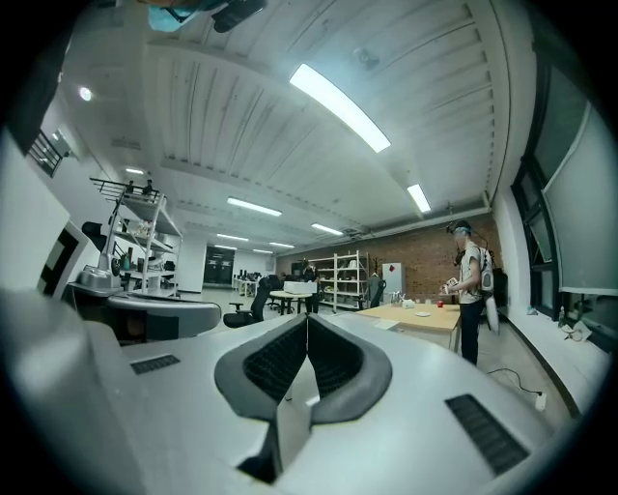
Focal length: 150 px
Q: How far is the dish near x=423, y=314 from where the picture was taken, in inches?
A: around 45 in
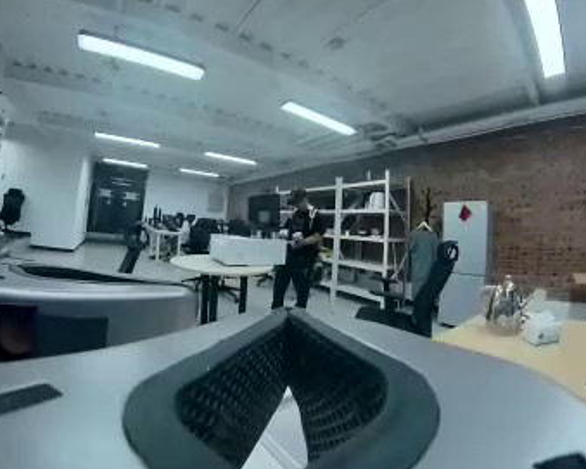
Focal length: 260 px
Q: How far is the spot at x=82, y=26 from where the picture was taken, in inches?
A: around 63 in
